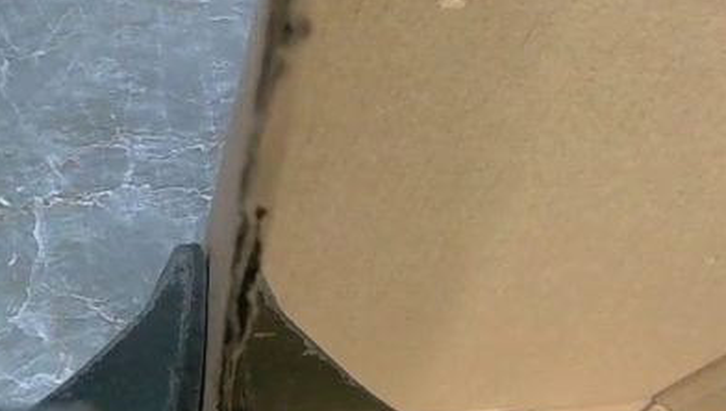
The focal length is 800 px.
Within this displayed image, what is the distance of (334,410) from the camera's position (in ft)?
0.263

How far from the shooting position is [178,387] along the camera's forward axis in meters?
0.084

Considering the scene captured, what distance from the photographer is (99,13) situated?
299 mm

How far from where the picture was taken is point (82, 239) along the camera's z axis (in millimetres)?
268

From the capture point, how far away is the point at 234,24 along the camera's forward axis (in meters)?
0.316

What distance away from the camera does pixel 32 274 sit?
0.258 m

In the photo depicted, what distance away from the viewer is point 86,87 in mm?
287

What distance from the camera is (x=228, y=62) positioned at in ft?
1.016

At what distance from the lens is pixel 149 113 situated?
0.956 feet
